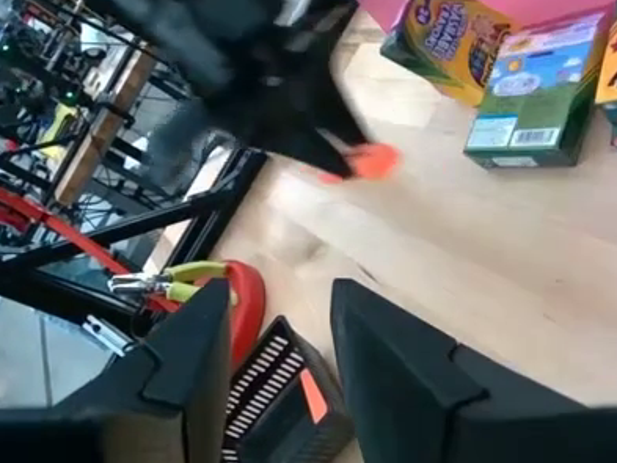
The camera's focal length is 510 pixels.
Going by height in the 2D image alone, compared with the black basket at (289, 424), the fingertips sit higher.
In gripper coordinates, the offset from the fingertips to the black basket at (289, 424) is 3.2 centimetres to the right, 27.1 centimetres down and 25.6 centimetres forward.
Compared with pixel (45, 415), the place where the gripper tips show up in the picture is higher.
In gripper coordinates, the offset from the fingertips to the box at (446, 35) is 15.2 centimetres to the right, 4.8 centimetres up and 33.2 centimetres forward.
